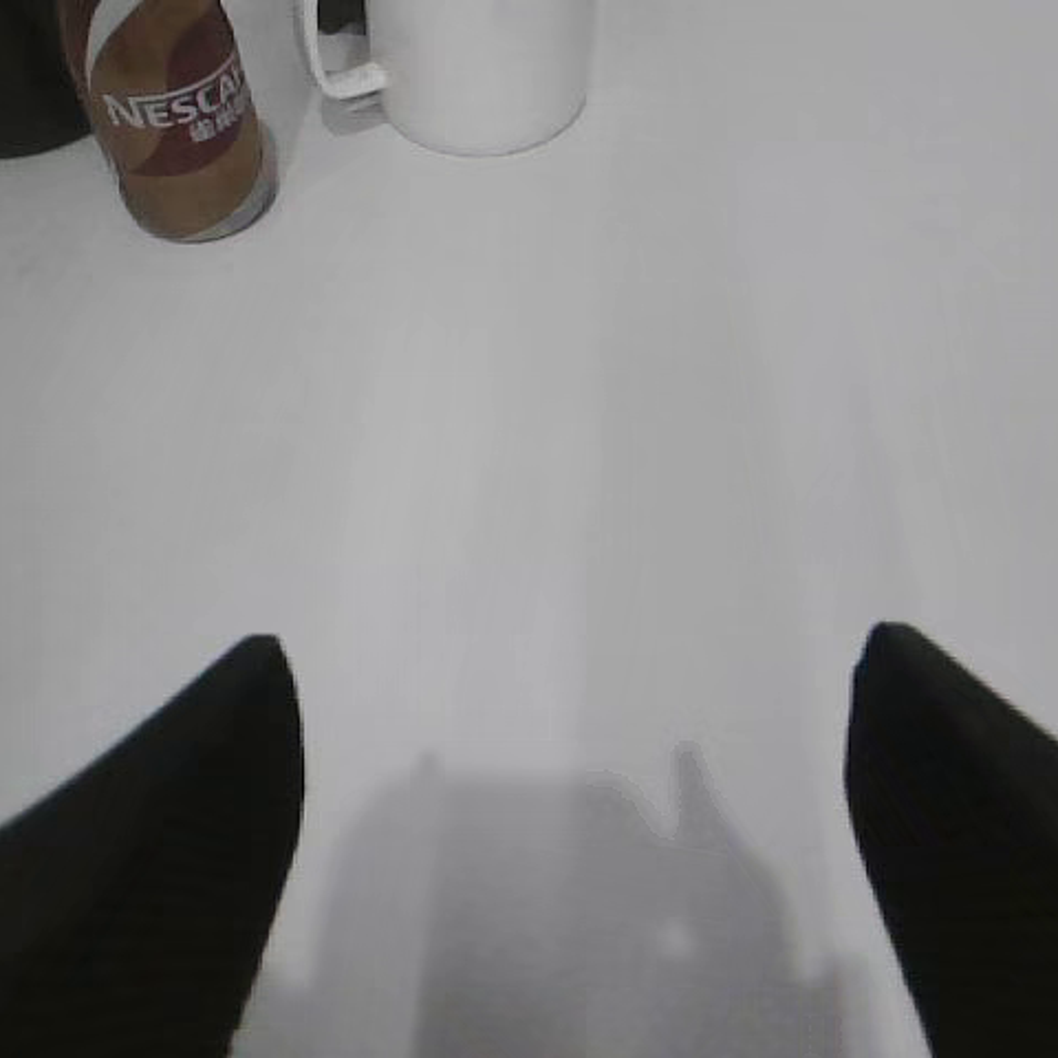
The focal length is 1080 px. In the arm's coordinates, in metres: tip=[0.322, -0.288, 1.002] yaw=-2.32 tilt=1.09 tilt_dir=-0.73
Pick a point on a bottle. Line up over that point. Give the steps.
Bottle: pixel (157, 71)
Going straight down, the gripper lands at: (600, 1040)
Offset right in the image ~ -0.133 m
Offset up in the image ~ 0.267 m
Image right, in the arm's axes = (cos(yaw), sin(yaw)) = (cos(-2.32), sin(-2.32)) = (-0.681, -0.732)
Image up, in the arm's axes = (-sin(yaw), cos(yaw)) = (0.732, -0.681)
Move = offset right * image right + offset up * image up = -0.133 * (-0.681, -0.732) + 0.267 * (0.732, -0.681) = (0.286, -0.084) m
New position = tip + move = (0.322, -0.288) + (0.286, -0.084) = (0.608, -0.372) m
Length of the move = sqrt(0.286**2 + (-0.084)**2) = 0.298 m
Lined up to begin with (within 0.02 m)? 0.298 >= 0.02, so no
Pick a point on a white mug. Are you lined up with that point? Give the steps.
White mug: pixel (470, 76)
Going straight down, the gripper lands at: (600, 1040)
Offset right in the image ~ -0.039 m
Offset up in the image ~ 0.319 m
Image right, in the arm's axes = (cos(yaw), sin(yaw)) = (cos(-2.32), sin(-2.32)) = (-0.681, -0.732)
Image up, in the arm's axes = (-sin(yaw), cos(yaw)) = (0.732, -0.681)
Move = offset right * image right + offset up * image up = -0.039 * (-0.681, -0.732) + 0.319 * (0.732, -0.681) = (0.260, -0.189) m
New position = tip + move = (0.322, -0.288) + (0.260, -0.189) = (0.582, -0.477) m
Length of the move = sqrt(0.260**2 + (-0.189)**2) = 0.321 m
Lined up (within 0.02 m)? 0.321 >= 0.02, so no
